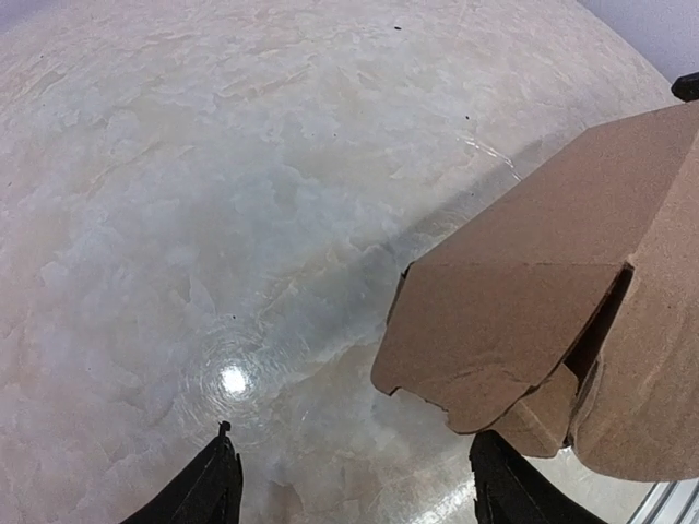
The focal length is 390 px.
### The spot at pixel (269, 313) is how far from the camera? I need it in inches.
7.3 in

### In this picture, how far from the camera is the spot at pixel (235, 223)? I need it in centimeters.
20.5 cm

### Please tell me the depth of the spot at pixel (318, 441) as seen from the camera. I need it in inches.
6.4 in

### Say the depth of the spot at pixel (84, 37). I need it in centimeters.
27.2 cm

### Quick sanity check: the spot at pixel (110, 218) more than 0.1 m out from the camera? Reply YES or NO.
YES

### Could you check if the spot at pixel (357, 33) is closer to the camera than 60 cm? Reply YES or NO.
YES

